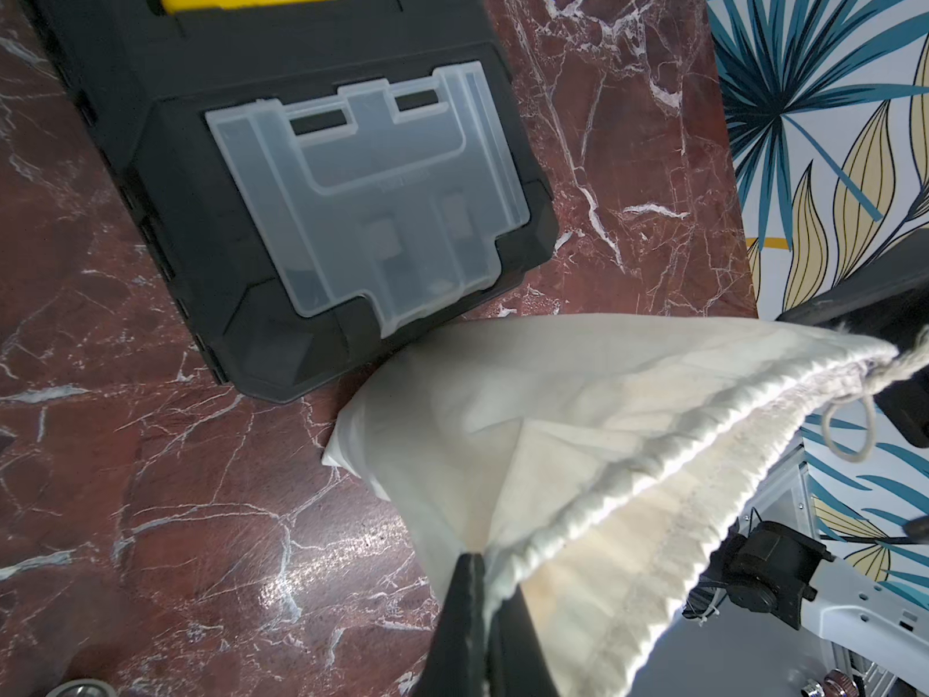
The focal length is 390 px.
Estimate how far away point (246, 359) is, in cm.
16.7
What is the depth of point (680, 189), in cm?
55.2
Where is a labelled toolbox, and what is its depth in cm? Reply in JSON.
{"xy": [310, 139], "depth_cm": 16.6}
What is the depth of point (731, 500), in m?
0.118
